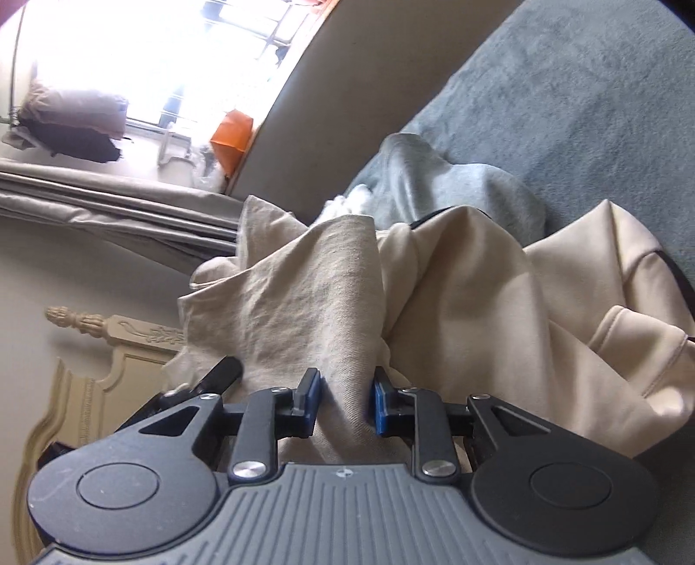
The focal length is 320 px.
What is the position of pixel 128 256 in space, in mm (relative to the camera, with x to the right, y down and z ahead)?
(-998, -243, 1271)

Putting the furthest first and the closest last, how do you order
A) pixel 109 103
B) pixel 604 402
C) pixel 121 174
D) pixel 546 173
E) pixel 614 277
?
pixel 121 174 > pixel 109 103 > pixel 546 173 > pixel 614 277 > pixel 604 402

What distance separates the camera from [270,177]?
4.005 ft

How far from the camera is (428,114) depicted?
405mm

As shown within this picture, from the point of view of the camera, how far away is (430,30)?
70.8 centimetres

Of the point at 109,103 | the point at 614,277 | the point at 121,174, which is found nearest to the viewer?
the point at 614,277

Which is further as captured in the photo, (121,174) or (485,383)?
(121,174)

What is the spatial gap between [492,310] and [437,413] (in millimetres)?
112

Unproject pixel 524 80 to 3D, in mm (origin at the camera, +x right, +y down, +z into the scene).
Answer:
(193, -250, 261)

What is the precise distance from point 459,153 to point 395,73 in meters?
0.756

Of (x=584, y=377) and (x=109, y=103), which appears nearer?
(x=584, y=377)

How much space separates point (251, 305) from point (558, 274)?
0.639 feet

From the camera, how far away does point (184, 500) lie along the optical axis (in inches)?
1.92

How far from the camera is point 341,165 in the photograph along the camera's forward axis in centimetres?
117.2

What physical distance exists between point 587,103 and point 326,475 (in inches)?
13.32

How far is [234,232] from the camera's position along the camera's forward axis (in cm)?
122.0

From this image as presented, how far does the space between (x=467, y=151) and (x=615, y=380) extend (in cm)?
29.8

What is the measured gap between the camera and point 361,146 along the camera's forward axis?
109.7 cm

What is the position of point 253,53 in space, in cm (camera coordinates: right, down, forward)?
(-45.4, -124.4, 121.5)

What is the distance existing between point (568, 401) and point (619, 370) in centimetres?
4.0

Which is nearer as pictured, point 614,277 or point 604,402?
point 604,402

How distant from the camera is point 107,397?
953mm

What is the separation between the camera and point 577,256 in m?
0.187
